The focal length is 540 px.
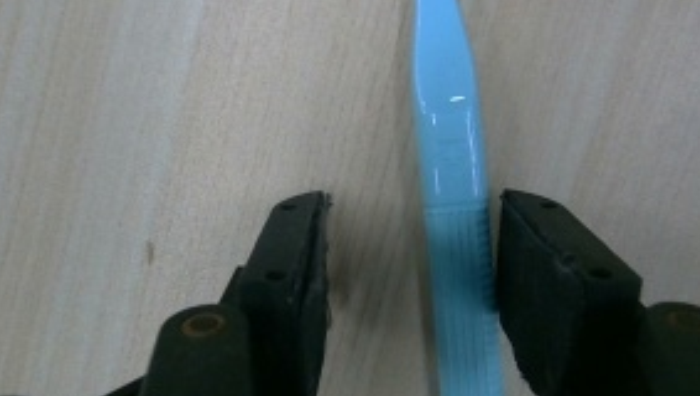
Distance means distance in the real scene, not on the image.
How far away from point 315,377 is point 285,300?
17 mm

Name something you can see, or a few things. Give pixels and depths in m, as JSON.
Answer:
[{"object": "slim light-blue plastic toothbrush", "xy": [446, 122], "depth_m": 0.099}]

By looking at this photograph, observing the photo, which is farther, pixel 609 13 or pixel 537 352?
pixel 609 13

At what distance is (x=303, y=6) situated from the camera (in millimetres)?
105

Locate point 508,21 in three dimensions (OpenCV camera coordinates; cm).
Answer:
(3.1, -3.5, 10.4)

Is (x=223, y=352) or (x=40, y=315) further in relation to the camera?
(x=40, y=315)

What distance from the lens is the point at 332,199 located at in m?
0.109

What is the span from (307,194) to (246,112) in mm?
21

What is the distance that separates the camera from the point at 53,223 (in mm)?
111

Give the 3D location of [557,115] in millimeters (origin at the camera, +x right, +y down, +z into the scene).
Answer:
(42, -17, 106)

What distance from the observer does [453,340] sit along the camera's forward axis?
0.103 metres

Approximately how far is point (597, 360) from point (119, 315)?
0.301ft

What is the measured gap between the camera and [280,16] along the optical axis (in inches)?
4.13

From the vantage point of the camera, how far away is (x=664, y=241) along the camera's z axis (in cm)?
10.8

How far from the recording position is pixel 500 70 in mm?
105

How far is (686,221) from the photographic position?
108mm

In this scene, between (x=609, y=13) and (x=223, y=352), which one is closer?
(x=223, y=352)
